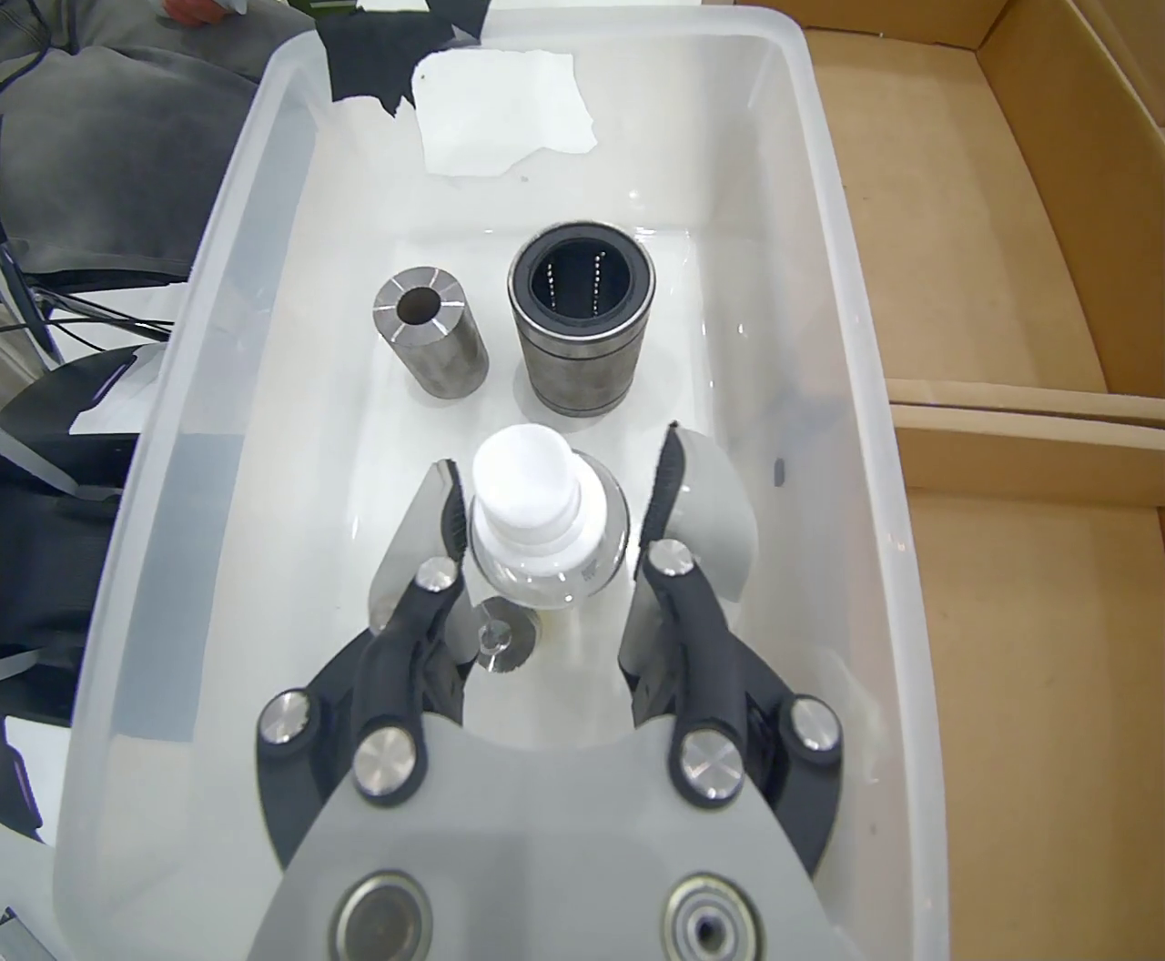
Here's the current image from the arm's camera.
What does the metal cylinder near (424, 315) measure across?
Around 34 millimeters across.
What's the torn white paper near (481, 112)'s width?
It measures about 45 millimeters.
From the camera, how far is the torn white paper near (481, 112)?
That's 179 millimeters.
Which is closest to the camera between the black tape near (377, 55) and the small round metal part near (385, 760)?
the small round metal part
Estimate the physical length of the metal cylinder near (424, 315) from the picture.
About 59 millimeters.
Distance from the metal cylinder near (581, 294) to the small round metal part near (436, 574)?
It comes to 137 millimeters.
